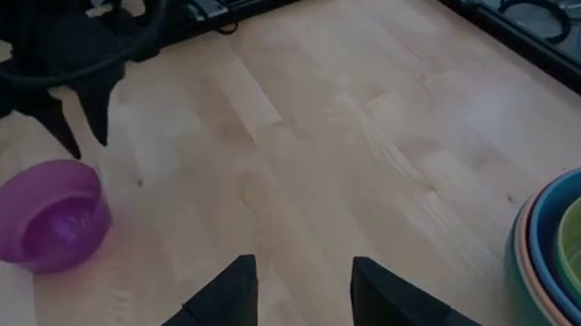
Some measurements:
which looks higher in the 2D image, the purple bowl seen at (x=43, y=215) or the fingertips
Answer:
The purple bowl seen at (x=43, y=215)
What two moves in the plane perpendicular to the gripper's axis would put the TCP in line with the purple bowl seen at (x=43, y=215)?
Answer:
Left 24.2 centimetres, down 11.0 centimetres
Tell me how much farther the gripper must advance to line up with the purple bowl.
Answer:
30.9 centimetres
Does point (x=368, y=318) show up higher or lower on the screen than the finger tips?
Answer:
Lower
